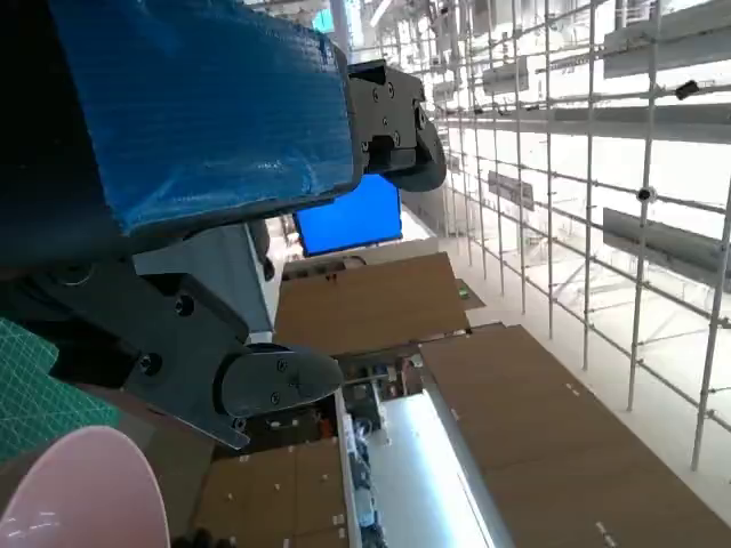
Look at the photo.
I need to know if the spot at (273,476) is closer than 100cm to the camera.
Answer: No
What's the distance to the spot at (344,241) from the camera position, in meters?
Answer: About 1.485m
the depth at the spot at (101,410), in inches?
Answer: About 18.6in
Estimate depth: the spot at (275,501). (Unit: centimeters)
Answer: About 251.0cm
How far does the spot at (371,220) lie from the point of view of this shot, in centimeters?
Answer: About 145.7cm
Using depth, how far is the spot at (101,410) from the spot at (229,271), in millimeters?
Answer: About 663mm
